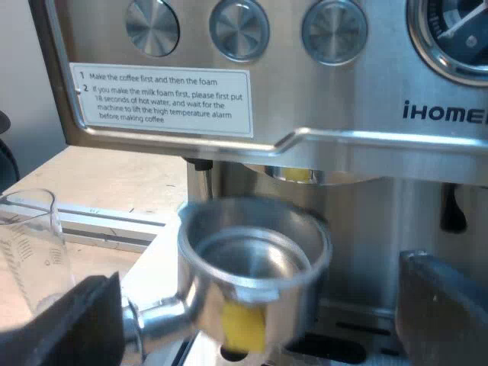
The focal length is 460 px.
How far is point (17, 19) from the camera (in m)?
1.028
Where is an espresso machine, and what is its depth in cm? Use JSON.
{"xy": [341, 110], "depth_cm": 15.5}
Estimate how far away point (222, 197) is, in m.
0.324
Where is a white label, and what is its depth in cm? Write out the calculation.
Pixel: (171, 99)
Edges: (160, 130), (163, 67)
Apparent size = √((163 − 160)² + (130 − 67)²) = 63 px
Actual size ≈ 2.4 cm
Depth = focal length × actual size ÷ apparent size = 460 × 2.4 ÷ 63 = 17.5 cm
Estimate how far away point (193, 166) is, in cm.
31.9
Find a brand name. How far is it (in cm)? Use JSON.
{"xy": [412, 110], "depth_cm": 14.9}
